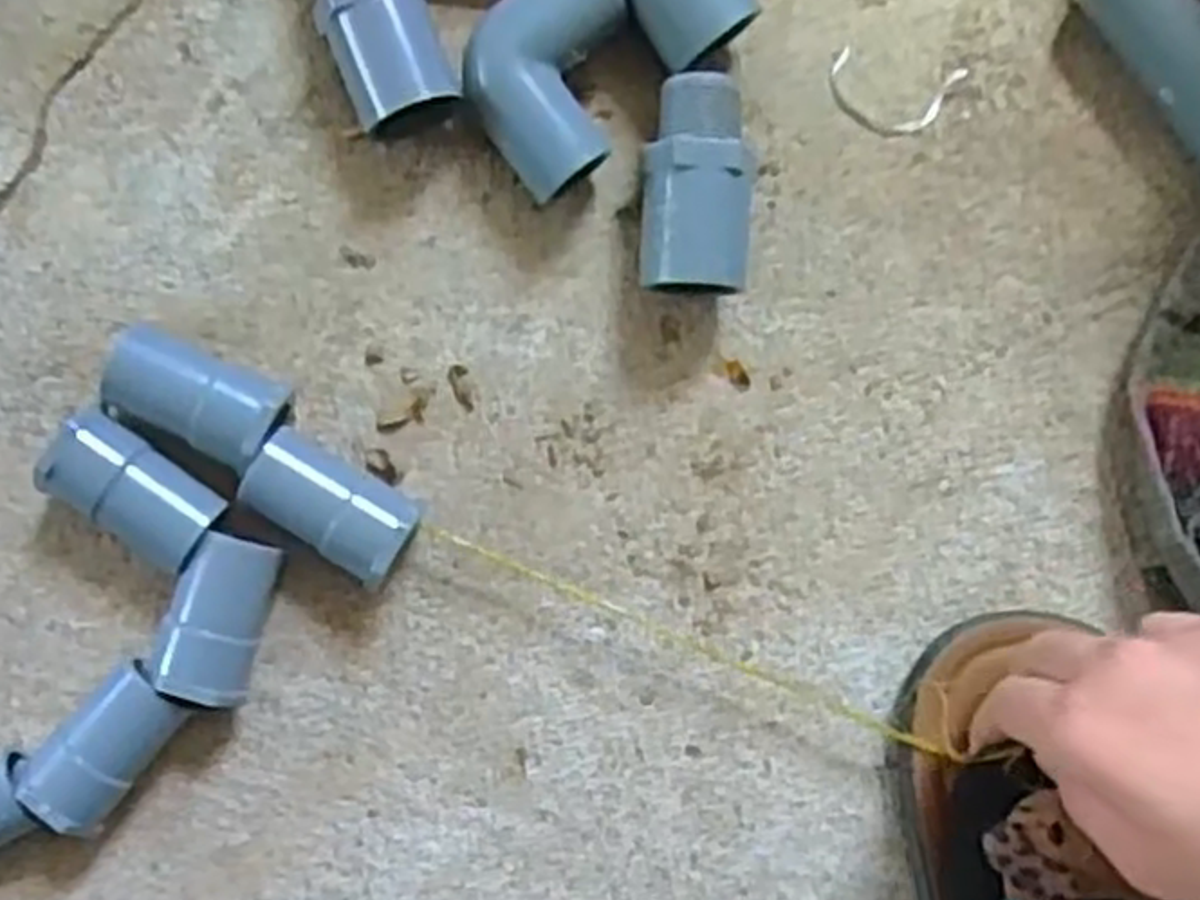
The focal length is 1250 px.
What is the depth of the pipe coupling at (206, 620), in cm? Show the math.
Opposite edges: (237, 538), (189, 703)
Real size ≈ 5.4 cm
Size in pixels = √((237 - 189)² + (703 - 538)²) = 172 px
Depth = focal length · real size / size in pixels = 1250 · 5.4 / 172 = 39.2 cm
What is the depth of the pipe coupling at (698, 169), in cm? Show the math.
Opposite edges: (703, 70), (693, 292)
Real size ≈ 7.0 cm
Size in pixels = √((703 - 693)² + (292 - 70)²) = 222 px
Depth = focal length · real size / size in pixels = 1250 · 7.0 / 222 = 39.4 cm
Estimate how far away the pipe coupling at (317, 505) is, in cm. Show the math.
Opposite edges: (255, 455), (402, 551)
Real size ≈ 5.5 cm
Size in pixels = √((402 - 255)² + (551 - 455)²) = 176 px
Depth = focal length · real size / size in pixels = 1250 · 5.5 / 176 = 39.1 cm
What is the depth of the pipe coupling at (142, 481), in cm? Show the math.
Opposite edges: (53, 438), (201, 541)
Real size ≈ 5.6 cm
Size in pixels = √((201 - 53)² + (541 - 438)²) = 180 px
Depth = focal length · real size / size in pixels = 1250 · 5.6 / 180 = 38.9 cm
